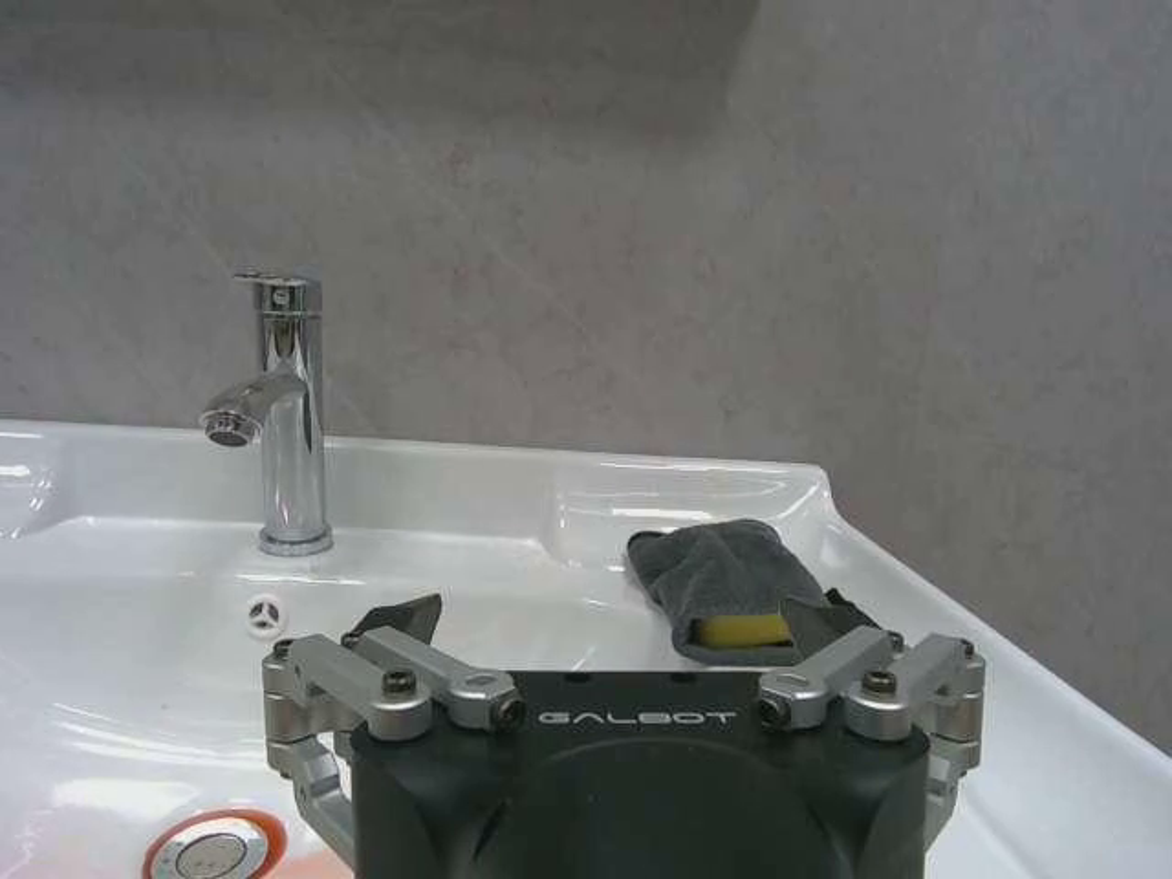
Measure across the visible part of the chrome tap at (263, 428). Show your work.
Physical size ≈ 19.5 cm
Opposite edges: (257, 271), (269, 553)
Size in pixels = √((269 − 257)² + (553 − 271)²) = 282 px
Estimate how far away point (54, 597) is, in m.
0.456
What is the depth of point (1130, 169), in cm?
56.6
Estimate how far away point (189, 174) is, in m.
0.528
